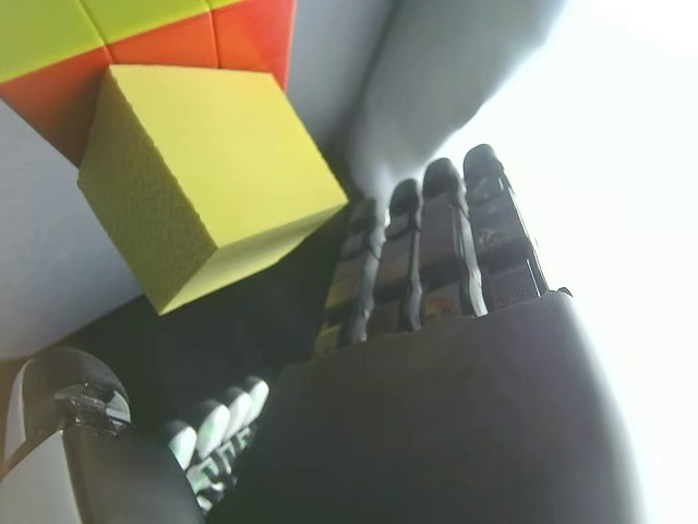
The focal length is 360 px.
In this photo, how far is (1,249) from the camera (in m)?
0.314

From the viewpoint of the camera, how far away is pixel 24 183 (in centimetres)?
25.9

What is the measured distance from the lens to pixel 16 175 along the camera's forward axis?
0.248m

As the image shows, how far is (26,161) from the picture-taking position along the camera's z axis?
0.242 meters
